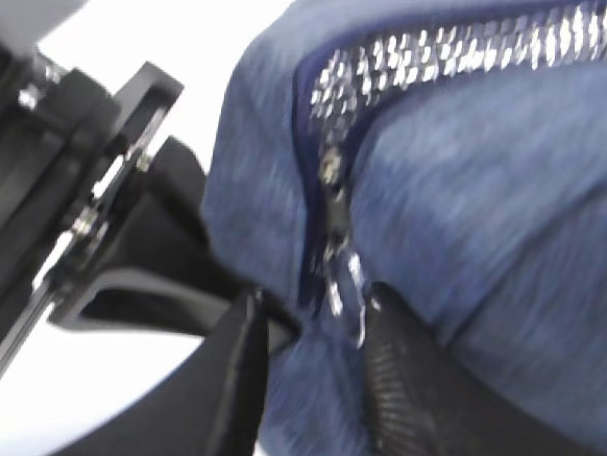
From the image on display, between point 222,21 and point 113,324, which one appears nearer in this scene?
point 113,324

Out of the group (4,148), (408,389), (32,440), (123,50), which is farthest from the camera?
(123,50)

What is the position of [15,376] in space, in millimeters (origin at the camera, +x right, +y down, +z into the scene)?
(-151, 77, 277)

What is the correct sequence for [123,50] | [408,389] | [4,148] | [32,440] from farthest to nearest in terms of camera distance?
[123,50] > [32,440] > [4,148] > [408,389]

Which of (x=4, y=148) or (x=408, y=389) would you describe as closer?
(x=408, y=389)

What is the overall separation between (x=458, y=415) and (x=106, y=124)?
0.156 meters

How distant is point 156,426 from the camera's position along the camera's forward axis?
68mm

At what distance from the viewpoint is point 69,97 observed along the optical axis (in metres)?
0.175

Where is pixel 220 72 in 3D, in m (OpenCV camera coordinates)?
(-0.069, -0.129, 0.425)

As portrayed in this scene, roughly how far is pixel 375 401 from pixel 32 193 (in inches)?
5.22

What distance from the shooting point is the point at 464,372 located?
0.082m

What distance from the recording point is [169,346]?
28.2 cm

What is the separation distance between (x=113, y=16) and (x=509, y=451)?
1.743 feet

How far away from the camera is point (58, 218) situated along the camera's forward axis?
0.181 m

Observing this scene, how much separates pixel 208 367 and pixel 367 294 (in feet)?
0.137

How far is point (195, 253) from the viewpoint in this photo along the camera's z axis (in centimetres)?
20.8

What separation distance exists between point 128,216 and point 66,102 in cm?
4.5

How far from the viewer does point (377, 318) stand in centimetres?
10.0

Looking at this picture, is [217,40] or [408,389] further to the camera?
[217,40]

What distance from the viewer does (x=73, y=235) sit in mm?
189

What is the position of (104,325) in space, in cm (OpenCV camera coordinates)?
(-8.3, 4.0, 21.9)

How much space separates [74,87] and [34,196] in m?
0.039

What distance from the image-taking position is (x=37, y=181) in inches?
6.77
